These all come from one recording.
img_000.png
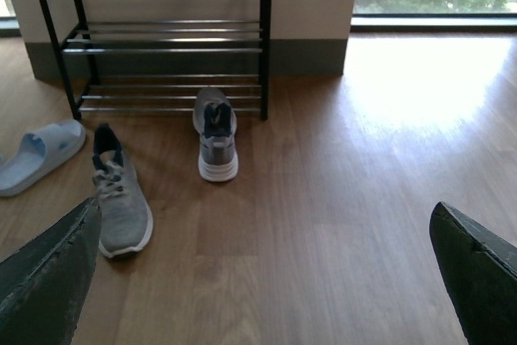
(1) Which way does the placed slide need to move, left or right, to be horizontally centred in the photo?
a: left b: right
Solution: b
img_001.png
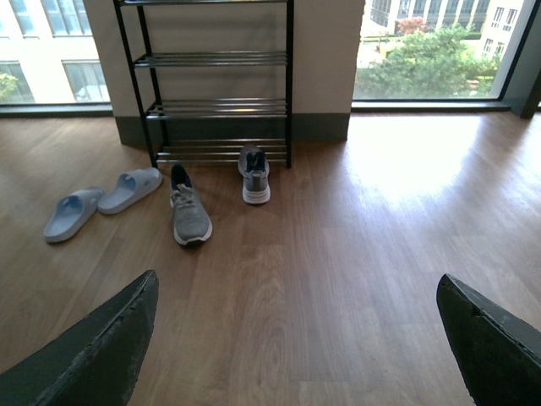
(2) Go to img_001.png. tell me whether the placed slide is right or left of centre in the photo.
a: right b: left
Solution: b
